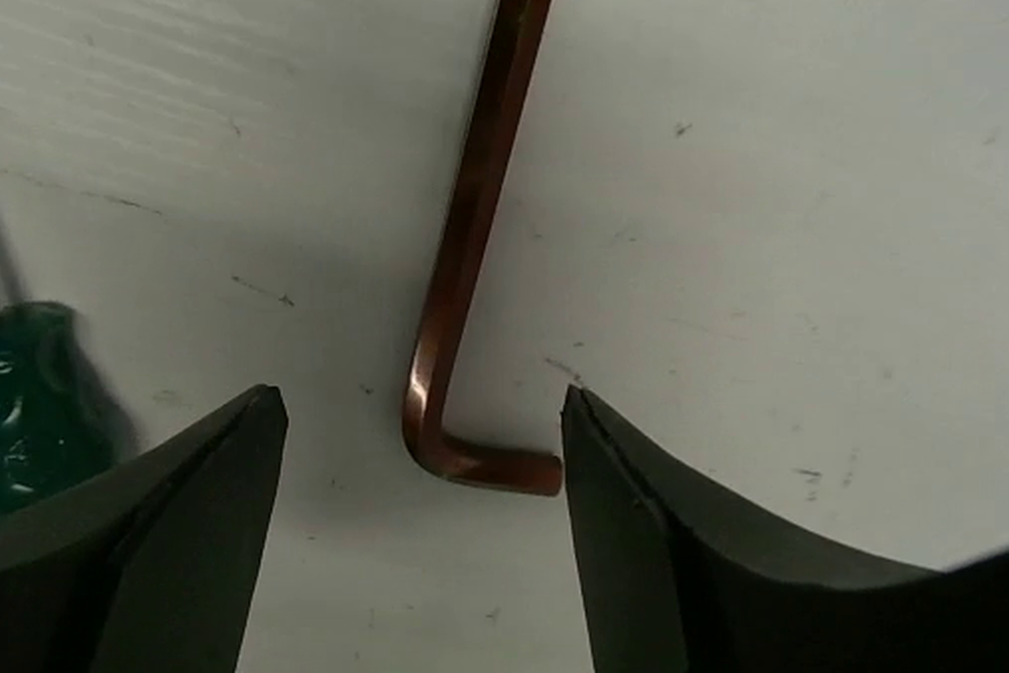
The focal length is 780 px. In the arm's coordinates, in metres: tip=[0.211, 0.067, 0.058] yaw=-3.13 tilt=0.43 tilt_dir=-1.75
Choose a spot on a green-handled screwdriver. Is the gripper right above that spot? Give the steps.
Green-handled screwdriver: at (8, 369)
Where the gripper would land: (413, 308)
Error right in the picture ≈ -0.086 m
Error up in the picture ≈ -0.002 m
Picture right, in the arm's axes = (cos(yaw), sin(yaw)) = (cos(-3.13), sin(-3.13)) = (-1.000, -0.012)
Picture up, in the arm's axes = (-sin(yaw), cos(yaw)) = (0.012, -1.000)
Move = error right · picture right + error up · picture up = -0.086 · (-1.000, -0.012) + (-0.002) · (0.012, -1.000) = (0.086, 0.003) m
New position = tip + move = (0.211, 0.067) + (0.086, 0.003) = (0.297, 0.070) m
Distance to move = √(0.086² + 0.003²) = 0.086 m
Lined up (within 0.02 m)? 0.086 ≥ 0.02, so no
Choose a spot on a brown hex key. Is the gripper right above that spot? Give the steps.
Brown hex key: at (496, 134)
Where the gripper would land: (413, 308)
Error right in the picture ≈ 0.018 m
Error up in the picture ≈ 0.043 m
Picture right, in the arm's axes = (cos(yaw), sin(yaw)) = (cos(-3.13), sin(-3.13)) = (-1.000, -0.012)
Picture up, in the arm's axes = (-sin(yaw), cos(yaw)) = (0.012, -1.000)
Move = error right · picture right + error up · picture up = 0.018 · (-1.000, -0.012) + 0.043 · (0.012, -1.000) = (-0.017, -0.043) m
New position = tip + move = (0.211, 0.067) + (-0.017, -0.043) = (0.194, 0.024) m
Distance to move = √((-0.017)² + (-0.043)²) = 0.046 m
Lined up (within 0.02 m)? 0.046 ≥ 0.02, so no
